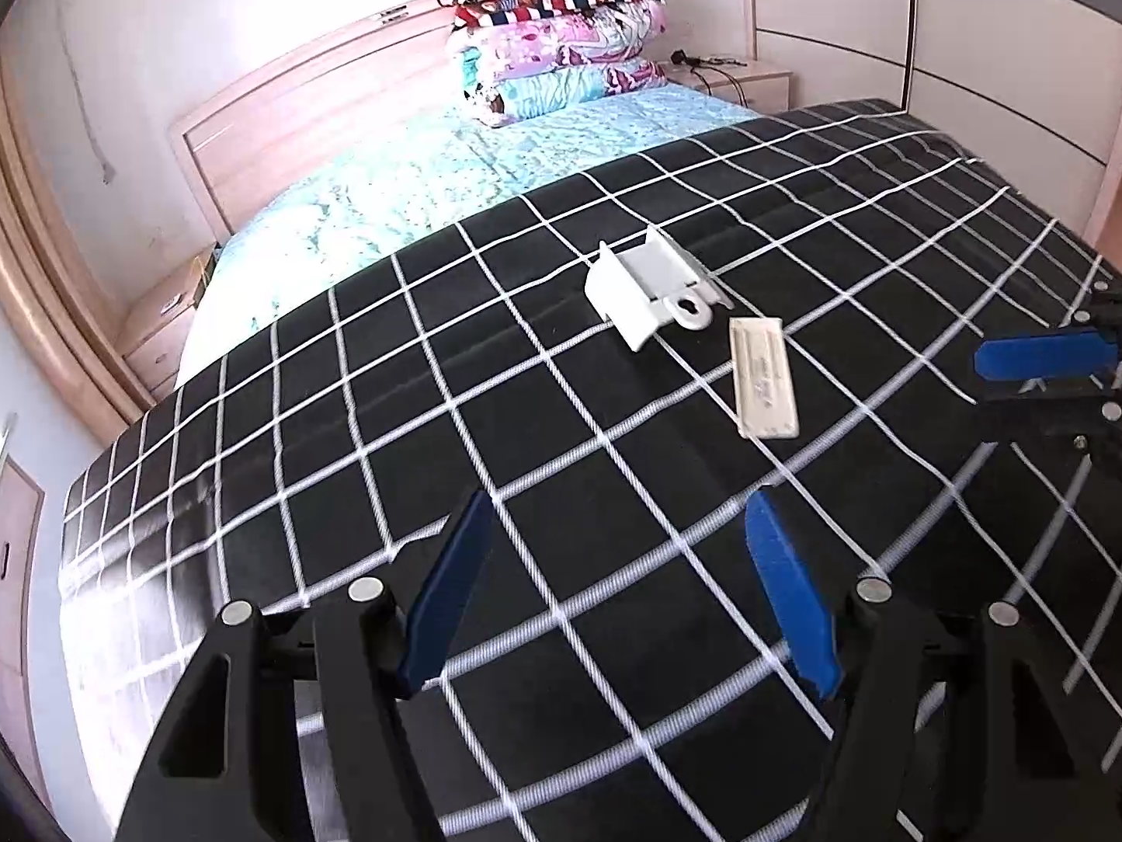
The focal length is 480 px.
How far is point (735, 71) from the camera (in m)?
1.592
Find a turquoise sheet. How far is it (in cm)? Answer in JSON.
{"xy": [442, 168], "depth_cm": 105.6}
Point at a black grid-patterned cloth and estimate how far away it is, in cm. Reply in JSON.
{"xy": [618, 698], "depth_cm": 12.4}
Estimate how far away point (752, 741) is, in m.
0.110
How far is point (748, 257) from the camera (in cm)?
24.8
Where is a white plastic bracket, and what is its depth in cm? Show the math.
Location: (653, 284)
Edges: (607, 320), (691, 255)
Size in the image = √((691 - 607)² + (320 - 255)²) = 106 px
Physical size ≈ 5.0 cm
Distance = focal length · physical size / size in the image = 480 · 5.0 / 106 = 22.6 cm
